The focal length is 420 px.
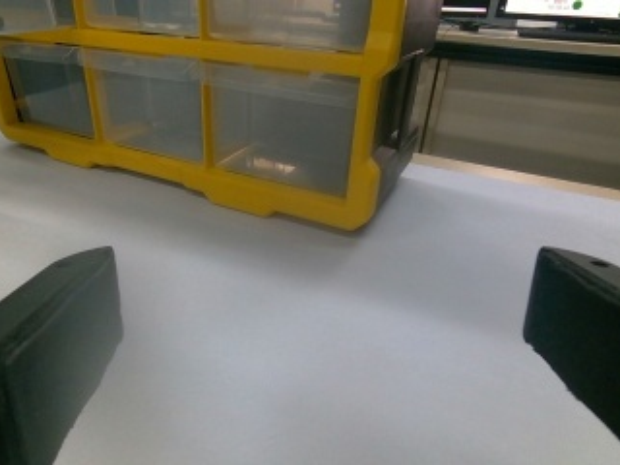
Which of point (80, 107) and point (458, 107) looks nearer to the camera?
point (80, 107)

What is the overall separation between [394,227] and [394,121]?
0.08 m

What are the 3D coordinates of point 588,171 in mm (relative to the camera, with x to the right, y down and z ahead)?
(935, -206, 1471)

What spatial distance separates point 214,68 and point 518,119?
1447mm

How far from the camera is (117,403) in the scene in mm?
167

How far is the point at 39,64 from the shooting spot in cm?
36.7

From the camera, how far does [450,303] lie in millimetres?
242

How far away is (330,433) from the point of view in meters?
0.17

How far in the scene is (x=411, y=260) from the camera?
278 millimetres

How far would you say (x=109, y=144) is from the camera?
0.36 meters

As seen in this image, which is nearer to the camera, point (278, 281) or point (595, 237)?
point (278, 281)

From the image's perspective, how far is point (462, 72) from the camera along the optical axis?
4.850 feet

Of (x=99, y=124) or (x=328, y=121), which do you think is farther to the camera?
(x=99, y=124)

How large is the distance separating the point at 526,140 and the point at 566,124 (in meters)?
0.12

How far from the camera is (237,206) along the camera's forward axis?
320mm

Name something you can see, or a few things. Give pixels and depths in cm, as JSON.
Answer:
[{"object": "organizer", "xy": [194, 107], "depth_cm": 31.7}]

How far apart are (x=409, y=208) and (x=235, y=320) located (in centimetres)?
18.9

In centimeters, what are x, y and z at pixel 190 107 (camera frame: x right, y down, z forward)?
(-9.2, -9.6, 31.9)
